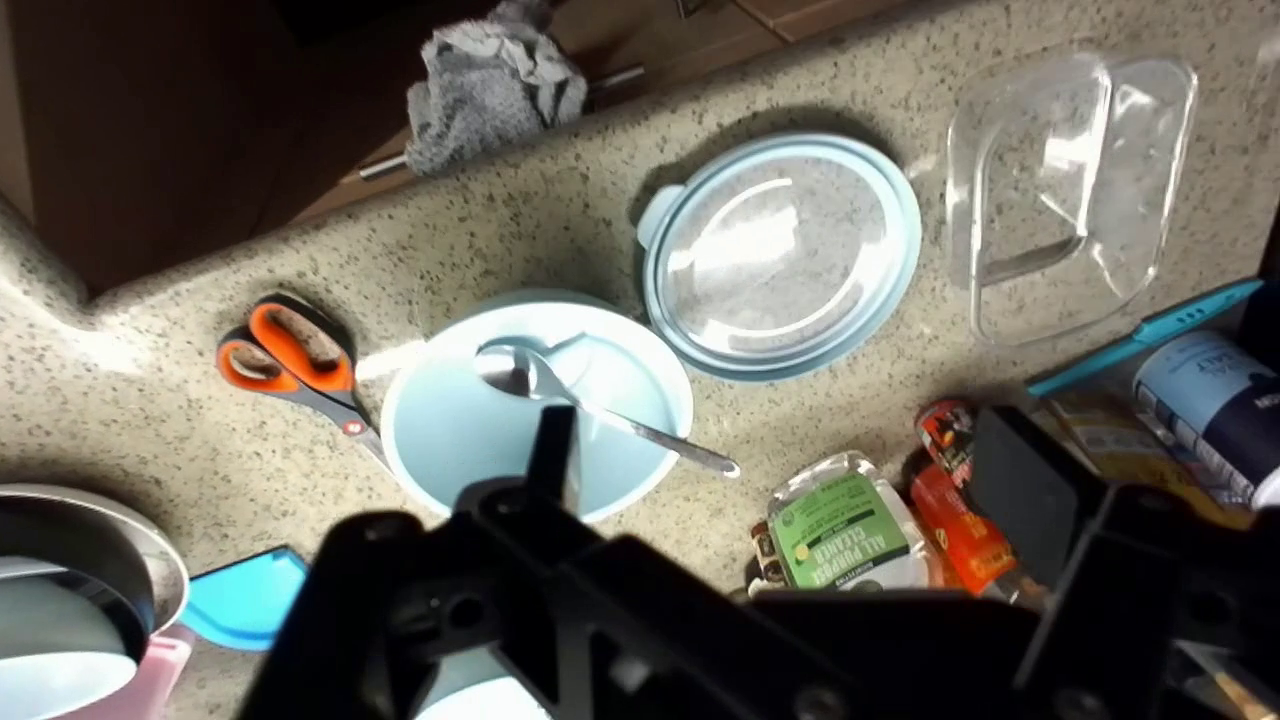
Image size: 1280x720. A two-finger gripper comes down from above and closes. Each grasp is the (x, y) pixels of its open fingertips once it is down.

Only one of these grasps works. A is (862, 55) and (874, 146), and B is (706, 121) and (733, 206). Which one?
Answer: B

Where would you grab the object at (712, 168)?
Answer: [[868, 204], [918, 171]]

